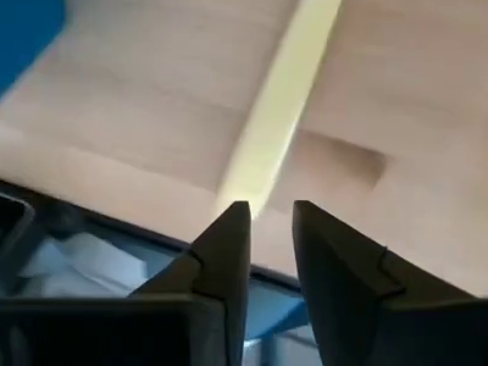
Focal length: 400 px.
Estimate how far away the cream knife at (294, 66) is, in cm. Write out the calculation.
Actual span ~ 1.3 cm
Opposite edges: (274, 57), (315, 76)
Span in the image = sqrt((315 - 274)**2 + (76 - 57)**2) = 45 px
Distance = focal length * actual span / span in the image = 400 * 1.3 / 45 = 11.6 cm
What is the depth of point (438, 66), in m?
0.11
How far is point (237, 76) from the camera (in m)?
0.13
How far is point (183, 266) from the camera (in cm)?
6.8
